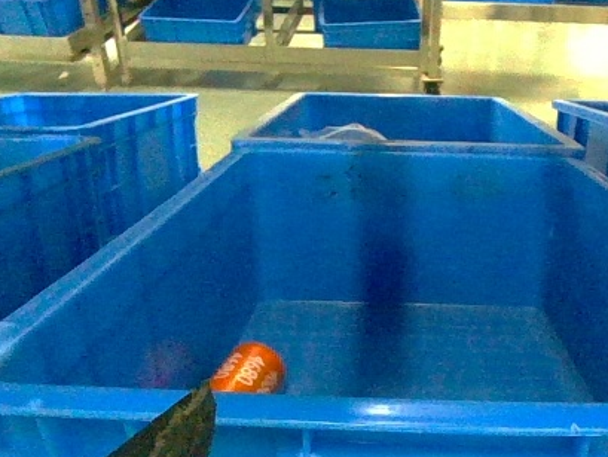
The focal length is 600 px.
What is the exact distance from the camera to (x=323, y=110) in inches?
39.83

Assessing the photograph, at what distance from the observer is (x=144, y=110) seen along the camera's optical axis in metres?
0.838

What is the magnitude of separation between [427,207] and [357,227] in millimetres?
70

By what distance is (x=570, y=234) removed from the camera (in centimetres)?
50.1

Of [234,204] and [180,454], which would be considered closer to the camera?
[180,454]

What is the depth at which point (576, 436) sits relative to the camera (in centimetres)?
15.6

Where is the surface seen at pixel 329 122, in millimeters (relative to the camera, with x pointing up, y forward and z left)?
(175, 1015, -45)

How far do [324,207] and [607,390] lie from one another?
0.301 m

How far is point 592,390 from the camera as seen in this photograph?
1.401 ft

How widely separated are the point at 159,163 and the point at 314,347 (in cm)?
46.6

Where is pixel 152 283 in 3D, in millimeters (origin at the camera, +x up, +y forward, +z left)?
(-31, 342, 83)

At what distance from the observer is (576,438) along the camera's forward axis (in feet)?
0.536

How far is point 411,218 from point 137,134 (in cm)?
41.4

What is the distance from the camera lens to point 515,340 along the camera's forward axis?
52.6 centimetres

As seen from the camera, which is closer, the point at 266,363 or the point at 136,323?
the point at 136,323

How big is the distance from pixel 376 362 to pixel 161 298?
217 millimetres

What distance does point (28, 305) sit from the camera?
0.252 m

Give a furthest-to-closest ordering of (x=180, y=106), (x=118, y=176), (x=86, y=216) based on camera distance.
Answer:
(x=180, y=106) > (x=118, y=176) > (x=86, y=216)

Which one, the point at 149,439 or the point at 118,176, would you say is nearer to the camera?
the point at 149,439

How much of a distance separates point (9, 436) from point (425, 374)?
0.352m

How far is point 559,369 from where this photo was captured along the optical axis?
18.73 inches

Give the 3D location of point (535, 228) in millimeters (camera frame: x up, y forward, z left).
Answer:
(1, 556, -224)

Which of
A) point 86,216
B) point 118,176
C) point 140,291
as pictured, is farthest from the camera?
point 118,176
